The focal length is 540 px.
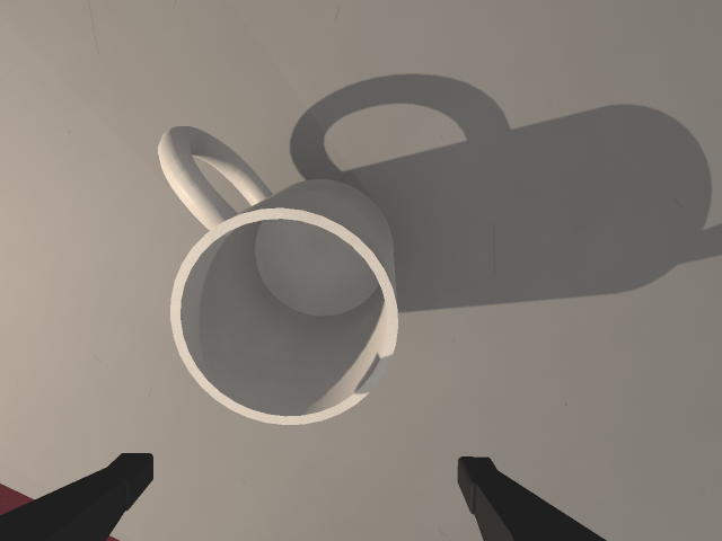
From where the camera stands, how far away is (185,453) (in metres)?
0.279

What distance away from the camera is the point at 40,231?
0.253 m

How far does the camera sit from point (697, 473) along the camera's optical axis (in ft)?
0.881

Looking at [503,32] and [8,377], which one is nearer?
[503,32]

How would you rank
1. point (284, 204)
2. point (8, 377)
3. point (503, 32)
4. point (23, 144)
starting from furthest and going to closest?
point (8, 377)
point (23, 144)
point (503, 32)
point (284, 204)

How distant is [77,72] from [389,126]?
0.138 metres

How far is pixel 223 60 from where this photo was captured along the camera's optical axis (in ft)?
0.755

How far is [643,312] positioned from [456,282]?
0.088m

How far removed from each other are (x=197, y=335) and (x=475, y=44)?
161 mm

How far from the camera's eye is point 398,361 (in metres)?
0.261

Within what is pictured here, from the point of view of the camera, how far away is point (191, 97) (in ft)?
0.770

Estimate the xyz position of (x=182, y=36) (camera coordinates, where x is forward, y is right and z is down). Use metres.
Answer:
(0.229, -0.076, -0.099)

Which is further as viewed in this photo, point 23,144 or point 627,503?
point 627,503

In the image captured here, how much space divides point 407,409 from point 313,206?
14.5 centimetres

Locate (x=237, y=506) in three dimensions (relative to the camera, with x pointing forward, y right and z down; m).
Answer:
(0.285, -0.065, 0.125)

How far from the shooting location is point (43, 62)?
0.234 metres

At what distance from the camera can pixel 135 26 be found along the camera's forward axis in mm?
228
